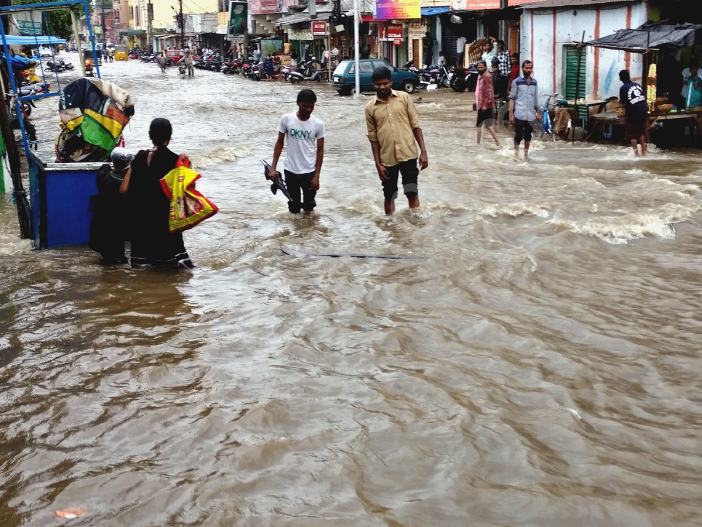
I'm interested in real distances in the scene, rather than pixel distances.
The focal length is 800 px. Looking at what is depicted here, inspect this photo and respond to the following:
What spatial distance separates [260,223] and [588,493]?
5957 millimetres

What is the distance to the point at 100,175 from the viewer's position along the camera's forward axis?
624cm

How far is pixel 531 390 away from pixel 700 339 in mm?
1368

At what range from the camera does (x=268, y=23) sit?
185 feet

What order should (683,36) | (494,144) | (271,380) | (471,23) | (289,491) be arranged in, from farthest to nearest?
1. (471,23)
2. (494,144)
3. (683,36)
4. (271,380)
5. (289,491)

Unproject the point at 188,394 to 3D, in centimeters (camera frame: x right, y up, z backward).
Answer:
(-85, -69, -418)

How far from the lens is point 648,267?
253 inches

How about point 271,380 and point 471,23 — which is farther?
point 471,23

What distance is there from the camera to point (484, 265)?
657 centimetres

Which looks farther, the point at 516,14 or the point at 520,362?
the point at 516,14

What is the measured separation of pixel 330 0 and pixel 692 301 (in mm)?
37534

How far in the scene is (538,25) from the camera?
18.2m

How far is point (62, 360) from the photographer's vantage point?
469cm

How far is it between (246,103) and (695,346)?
23.5 metres

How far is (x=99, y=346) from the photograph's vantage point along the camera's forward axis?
16.0ft

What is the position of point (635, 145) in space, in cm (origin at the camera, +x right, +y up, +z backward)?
(442, 183, -1236)

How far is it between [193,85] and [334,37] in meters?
9.19

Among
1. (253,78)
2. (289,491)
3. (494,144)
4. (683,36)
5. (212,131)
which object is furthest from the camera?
(253,78)

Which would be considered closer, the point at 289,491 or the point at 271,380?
the point at 289,491

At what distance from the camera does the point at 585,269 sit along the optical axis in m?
6.48

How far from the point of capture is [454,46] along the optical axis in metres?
32.5

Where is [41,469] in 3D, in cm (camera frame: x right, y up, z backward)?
(-133, -89, -343)

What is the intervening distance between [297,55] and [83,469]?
2001 inches
